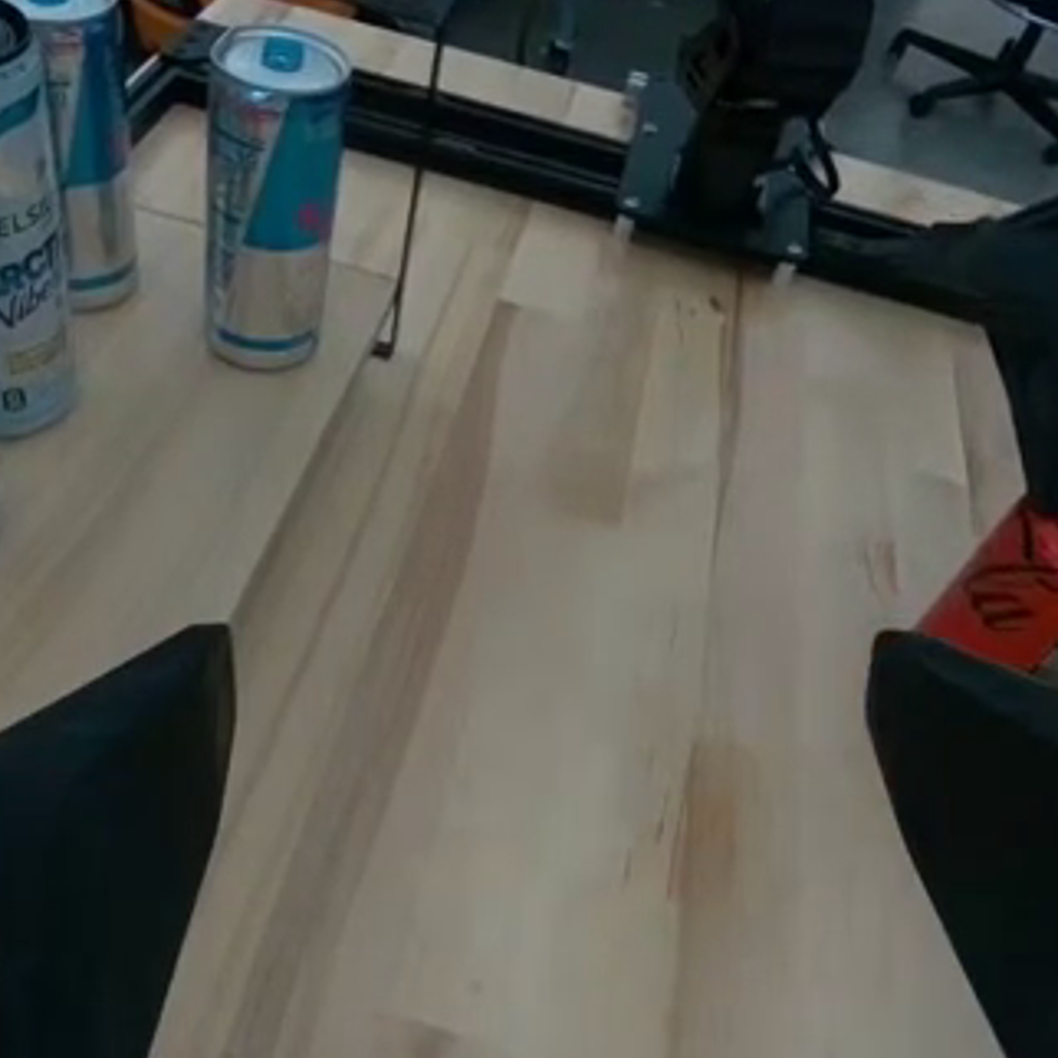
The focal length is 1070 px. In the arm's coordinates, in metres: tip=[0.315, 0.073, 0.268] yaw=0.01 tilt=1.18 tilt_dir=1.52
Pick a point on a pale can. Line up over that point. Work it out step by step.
Pale can: at (284, 70)
Going straight down, the gripper lands: below the image
Offset right in the image ≈ -0.075 m
Offset up in the image ≈ 0.327 m
Image right, in the arm's axes = (cos(yaw), sin(yaw)) = (cos(0.01), sin(0.01)) = (1.000, 0.010)
Image up, in the arm's axes = (-sin(yaw), cos(yaw)) = (-0.010, 1.000)
Move = offset right · image right + offset up · image up = -0.075 · (1.000, 0.010) + 0.327 · (-0.010, 1.000) = (-0.078, 0.326) m
New position = tip + move = (0.315, 0.073) + (-0.078, 0.326) = (0.237, 0.399) m
Distance to move = √((-0.078)² + 0.326²) = 0.335 m
Lined up before moving (within 0.02 m)? 0.335 ≥ 0.02, so no
